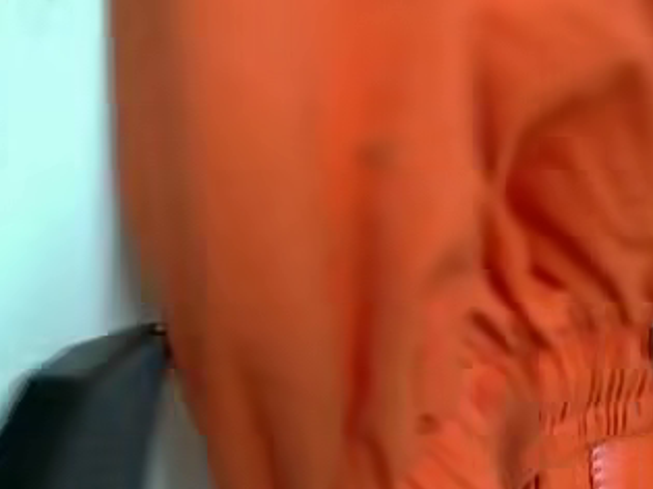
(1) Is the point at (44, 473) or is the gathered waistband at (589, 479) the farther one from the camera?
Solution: the gathered waistband at (589, 479)
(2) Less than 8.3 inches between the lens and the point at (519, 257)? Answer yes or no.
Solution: yes
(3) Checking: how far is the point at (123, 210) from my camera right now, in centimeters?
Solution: ~11.3 centimeters
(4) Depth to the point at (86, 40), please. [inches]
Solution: ~4.7 inches
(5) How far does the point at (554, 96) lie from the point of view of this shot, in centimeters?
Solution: ~11.8 centimeters
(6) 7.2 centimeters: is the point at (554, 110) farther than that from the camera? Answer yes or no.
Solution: yes
